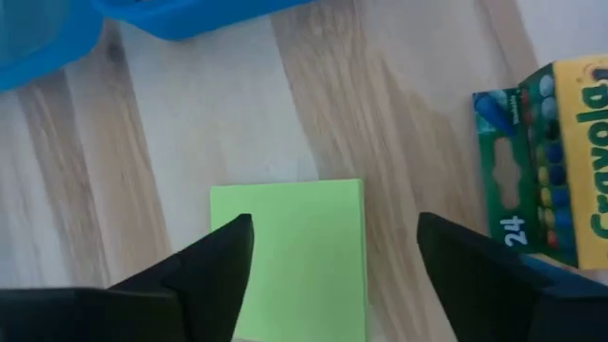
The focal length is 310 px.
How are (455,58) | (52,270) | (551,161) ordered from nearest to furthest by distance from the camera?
1. (551,161)
2. (455,58)
3. (52,270)

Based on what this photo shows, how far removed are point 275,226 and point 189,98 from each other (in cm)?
8.6

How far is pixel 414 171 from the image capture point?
14.1cm

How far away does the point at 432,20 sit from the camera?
141 mm

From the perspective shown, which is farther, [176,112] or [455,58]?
[176,112]

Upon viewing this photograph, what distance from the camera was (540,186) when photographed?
0.120 m

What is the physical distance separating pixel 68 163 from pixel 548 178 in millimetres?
247

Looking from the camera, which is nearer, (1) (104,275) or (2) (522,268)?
(2) (522,268)

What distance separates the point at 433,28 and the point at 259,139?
0.098 metres

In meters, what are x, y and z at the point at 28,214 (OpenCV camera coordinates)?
(-0.173, 0.027, 0.193)

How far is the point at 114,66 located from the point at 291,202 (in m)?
0.136

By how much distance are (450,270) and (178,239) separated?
138mm

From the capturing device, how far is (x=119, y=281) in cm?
17.6

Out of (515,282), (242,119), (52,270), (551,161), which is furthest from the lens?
(52,270)

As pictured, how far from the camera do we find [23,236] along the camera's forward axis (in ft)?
0.633

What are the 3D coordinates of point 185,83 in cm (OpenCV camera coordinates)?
(-6.5, -4.8, 17.0)

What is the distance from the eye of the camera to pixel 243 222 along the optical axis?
9.7 centimetres

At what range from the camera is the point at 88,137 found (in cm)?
18.5

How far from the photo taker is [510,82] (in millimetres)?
133

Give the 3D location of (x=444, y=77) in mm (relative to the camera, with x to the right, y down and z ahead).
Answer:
(64, -42, 139)

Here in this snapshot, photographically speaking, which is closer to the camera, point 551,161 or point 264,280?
point 551,161

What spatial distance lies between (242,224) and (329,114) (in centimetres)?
7.8

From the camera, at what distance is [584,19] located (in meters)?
0.127
